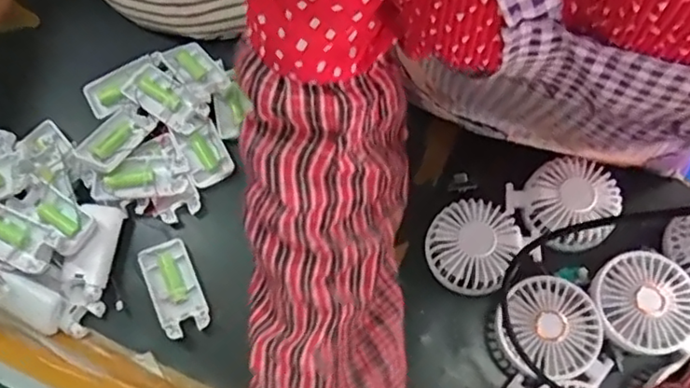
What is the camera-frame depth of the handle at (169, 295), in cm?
59.6
